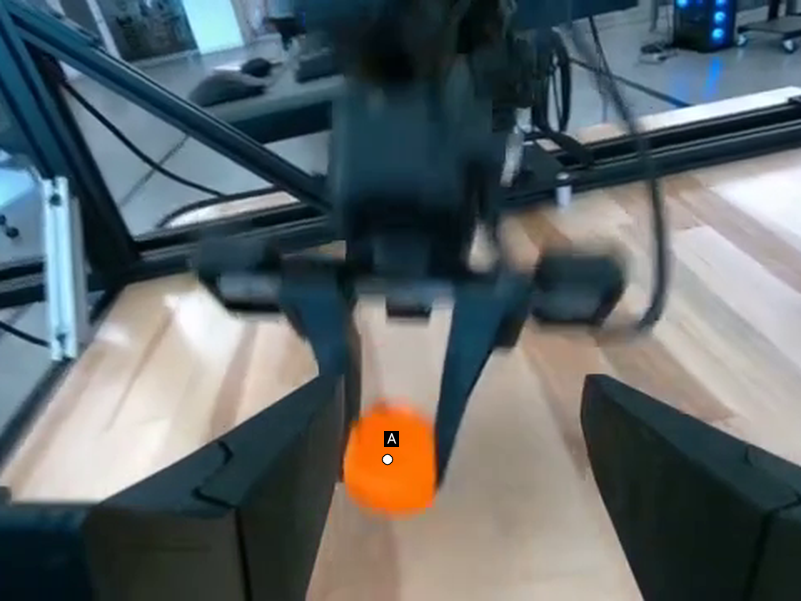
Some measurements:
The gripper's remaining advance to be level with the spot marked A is 6.5 cm.
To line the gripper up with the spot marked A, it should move 2.0 cm to the left and 6.4 cm down.
